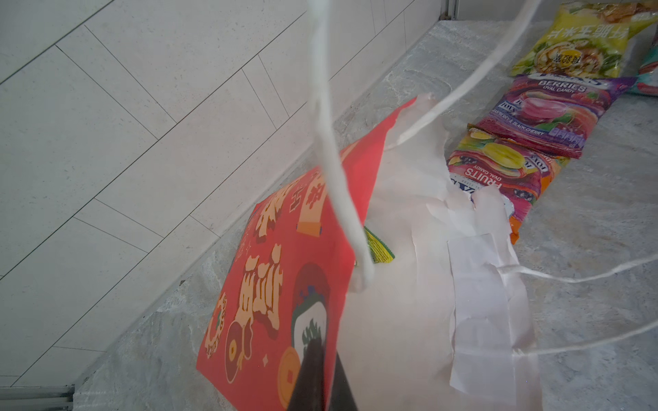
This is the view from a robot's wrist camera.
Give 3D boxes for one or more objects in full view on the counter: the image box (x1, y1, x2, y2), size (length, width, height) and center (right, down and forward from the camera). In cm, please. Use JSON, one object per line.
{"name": "red candy bag", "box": [448, 127, 569, 244], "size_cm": [12.8, 11.8, 3.6], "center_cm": [23.6, -3.8, 34.0]}

